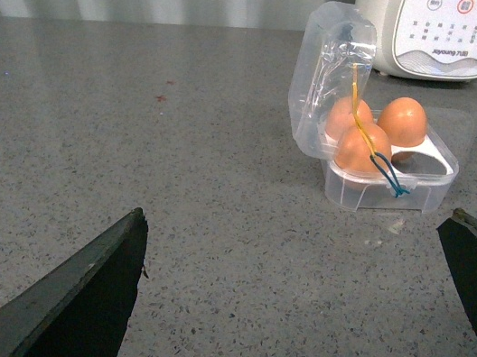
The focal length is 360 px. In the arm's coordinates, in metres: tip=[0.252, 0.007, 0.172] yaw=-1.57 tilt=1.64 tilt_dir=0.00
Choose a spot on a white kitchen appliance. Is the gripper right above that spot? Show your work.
White kitchen appliance: pixel (447, 5)
Going straight down, the gripper lands: below the picture
Offset right in the picture ~ 0.216 m
Offset up in the picture ~ 0.376 m
Picture right, in the arm's axes = (cos(yaw), sin(yaw)) = (cos(-1.57), sin(-1.57)) = (0.001, -1.000)
Picture up, in the arm's axes = (-sin(yaw), cos(yaw)) = (1.000, 0.001)
Move = offset right * picture right + offset up * picture up = 0.216 * (0.001, -1.000) + 0.376 * (1.000, 0.001) = (0.376, -0.216) m
Goal = tip + move = (0.252, 0.007) + (0.376, -0.216) = (0.628, -0.209) m
Distance to move = sqrt(0.376**2 + (-0.216)**2) = 0.434 m
Lined up (within 0.02 m)? 0.434 >= 0.02, so no
